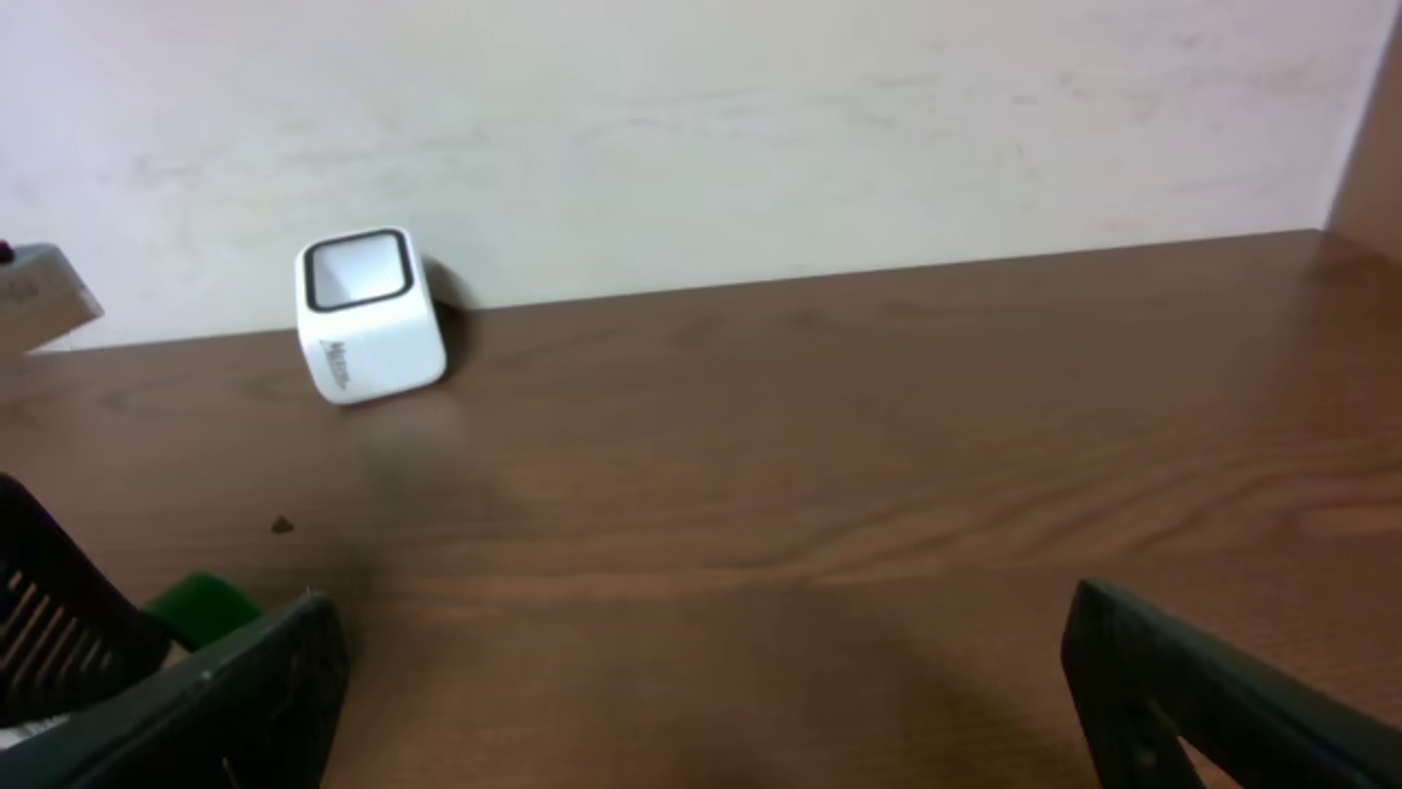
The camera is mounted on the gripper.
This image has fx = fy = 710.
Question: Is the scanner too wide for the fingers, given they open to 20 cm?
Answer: no

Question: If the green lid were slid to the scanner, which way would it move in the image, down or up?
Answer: up

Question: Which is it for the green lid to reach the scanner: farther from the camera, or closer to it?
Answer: farther

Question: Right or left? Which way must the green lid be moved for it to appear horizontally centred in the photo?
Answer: right

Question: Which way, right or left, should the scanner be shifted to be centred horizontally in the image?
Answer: right

